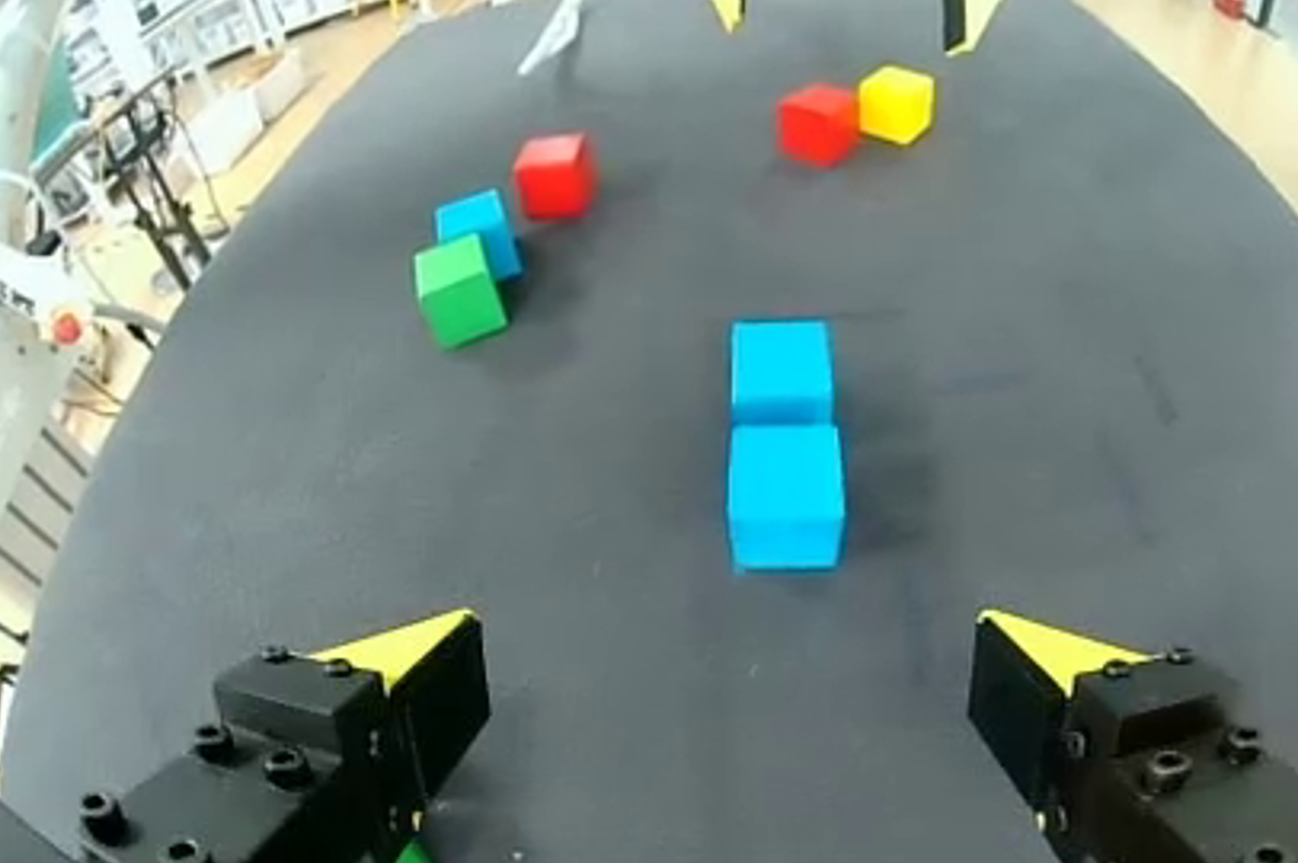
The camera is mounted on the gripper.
Q1. How far back from the lens is the blue cube seen at (x=784, y=481)?
A1. Maybe 17.5cm.

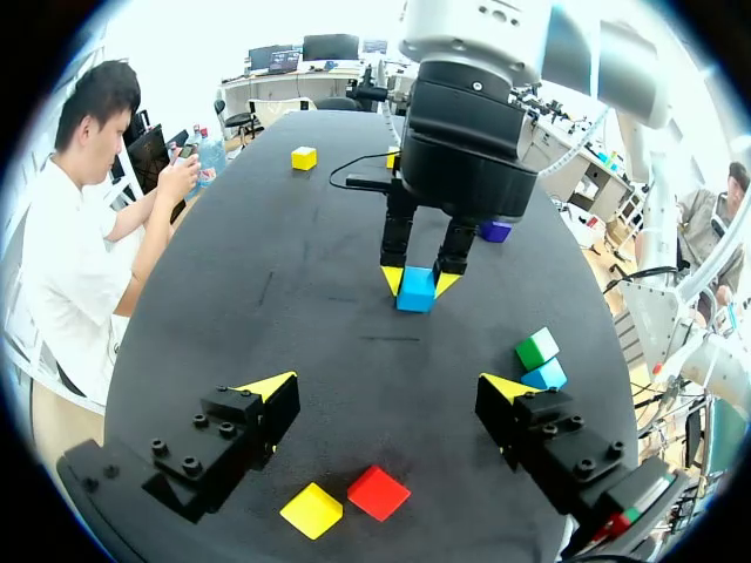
Q2. How far back from the lens is the green cube seen at (x=538, y=348)?
A2. Maybe 20.1cm.

